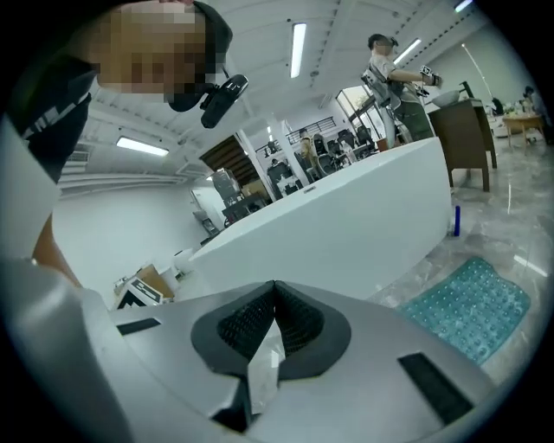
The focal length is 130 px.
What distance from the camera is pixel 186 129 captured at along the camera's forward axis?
7.385ft

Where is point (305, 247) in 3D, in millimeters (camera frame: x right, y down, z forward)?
(99, 102, 444)

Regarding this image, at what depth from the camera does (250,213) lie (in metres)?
3.270

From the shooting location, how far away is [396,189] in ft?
1.298

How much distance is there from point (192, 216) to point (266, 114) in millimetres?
3862

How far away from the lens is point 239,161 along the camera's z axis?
4.078 meters

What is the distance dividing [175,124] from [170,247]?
283.0cm

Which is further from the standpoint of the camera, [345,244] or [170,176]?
[170,176]

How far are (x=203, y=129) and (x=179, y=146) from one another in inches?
29.96

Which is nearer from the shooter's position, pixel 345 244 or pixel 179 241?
pixel 345 244

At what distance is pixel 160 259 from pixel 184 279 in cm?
78.1

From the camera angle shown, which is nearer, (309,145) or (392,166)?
(392,166)

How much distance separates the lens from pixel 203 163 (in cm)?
375.5

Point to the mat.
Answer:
[467, 307]

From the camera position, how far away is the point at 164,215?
9.417 ft

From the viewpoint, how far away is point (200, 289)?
1656mm

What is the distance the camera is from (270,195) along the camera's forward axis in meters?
3.523

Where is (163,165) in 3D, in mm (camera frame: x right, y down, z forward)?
(-3192, -1472, 2835)
